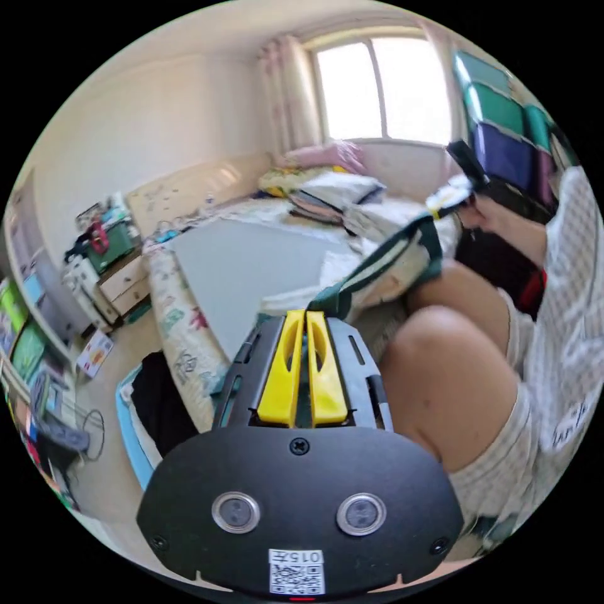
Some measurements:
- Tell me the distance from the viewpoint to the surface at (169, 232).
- approximately 1.192 m
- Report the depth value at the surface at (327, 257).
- approximately 0.476 m
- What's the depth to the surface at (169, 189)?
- approximately 1.315 m
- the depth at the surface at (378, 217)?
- approximately 0.538 m
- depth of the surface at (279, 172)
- approximately 1.504 m
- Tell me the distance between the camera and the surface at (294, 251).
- approximately 0.551 m
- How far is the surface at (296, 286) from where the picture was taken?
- approximately 0.409 m
